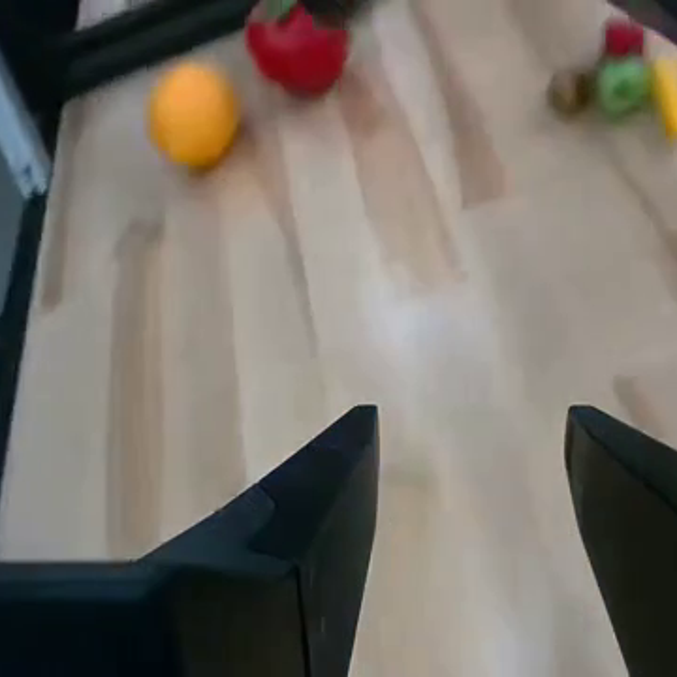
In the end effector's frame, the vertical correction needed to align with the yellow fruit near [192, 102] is 6 centimeters up.
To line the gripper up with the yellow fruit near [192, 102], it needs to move 16 centimeters left.
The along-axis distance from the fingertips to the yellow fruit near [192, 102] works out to 32 centimeters.
